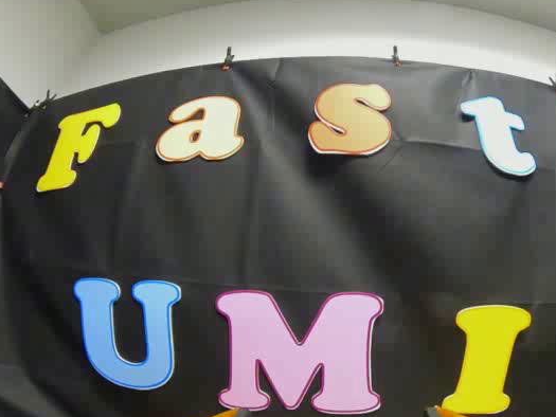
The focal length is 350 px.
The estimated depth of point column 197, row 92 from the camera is 91cm.
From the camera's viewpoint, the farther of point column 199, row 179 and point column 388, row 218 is point column 199, row 179.
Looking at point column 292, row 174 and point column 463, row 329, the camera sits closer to point column 463, row 329.
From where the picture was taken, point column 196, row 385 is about 66cm away.
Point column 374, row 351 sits 63cm from the camera.
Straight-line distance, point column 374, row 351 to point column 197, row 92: 88cm.
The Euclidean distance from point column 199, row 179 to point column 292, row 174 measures 23cm.
